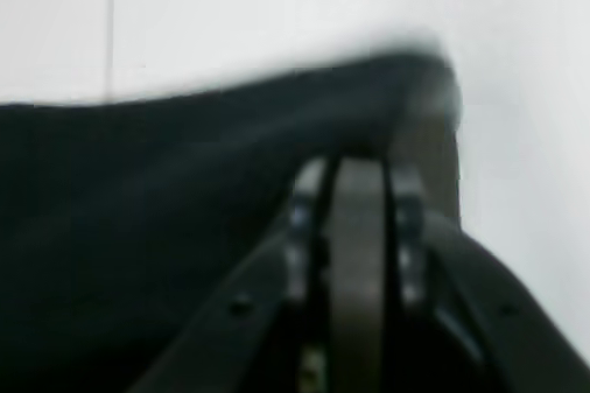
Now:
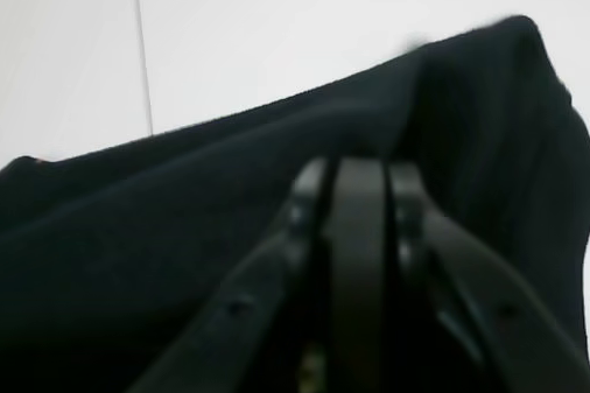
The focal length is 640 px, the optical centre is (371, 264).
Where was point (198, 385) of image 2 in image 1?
on the gripper
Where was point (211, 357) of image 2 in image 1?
on the gripper
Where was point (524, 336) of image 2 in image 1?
on the gripper
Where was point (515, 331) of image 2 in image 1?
on the gripper
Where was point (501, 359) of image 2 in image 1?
on the gripper
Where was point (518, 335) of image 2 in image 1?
on the gripper
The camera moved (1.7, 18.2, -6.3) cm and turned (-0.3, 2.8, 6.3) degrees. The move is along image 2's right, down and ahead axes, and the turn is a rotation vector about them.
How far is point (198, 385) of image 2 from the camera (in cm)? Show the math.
Match in image 1: it moves with the camera, so can't triangulate
Depth ~ 7.2 cm
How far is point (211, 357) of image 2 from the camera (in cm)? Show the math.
Match in image 1: it moves with the camera, so can't triangulate
Depth ~ 7.7 cm
